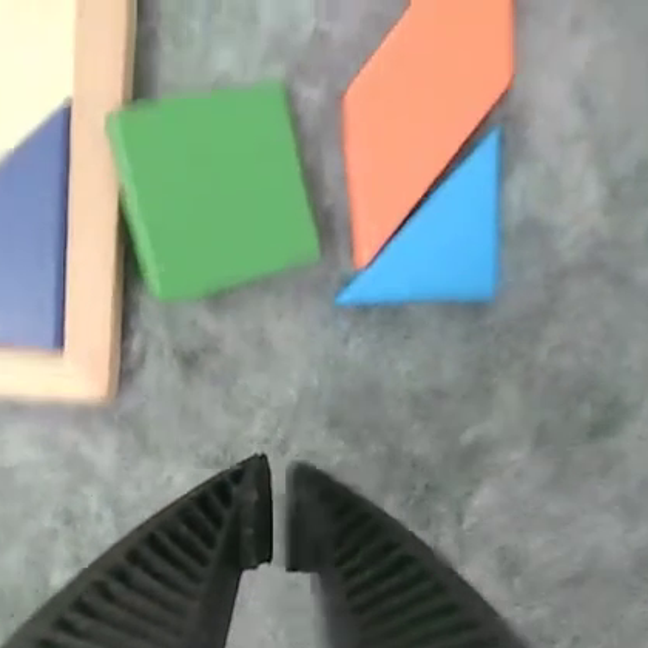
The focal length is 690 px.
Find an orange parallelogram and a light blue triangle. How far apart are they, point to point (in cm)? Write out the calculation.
Orange parallelogram: pixel (425, 125), depth ≈ 14.2 cm
Light blue triangle: pixel (442, 232), depth ≈ 14.7 cm
Offset across the image ≈ 2.1 cm
Depth offset = 14.7 − 14.2 = 0.5 cm
Total distance = √(offset across the image² + depth offset²) = √(2.1² + 0.5²) = 2.2 cm
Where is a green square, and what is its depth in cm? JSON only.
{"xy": [213, 190], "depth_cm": 13.6}
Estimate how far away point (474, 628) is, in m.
0.09
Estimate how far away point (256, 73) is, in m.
0.14
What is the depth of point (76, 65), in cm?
13.4
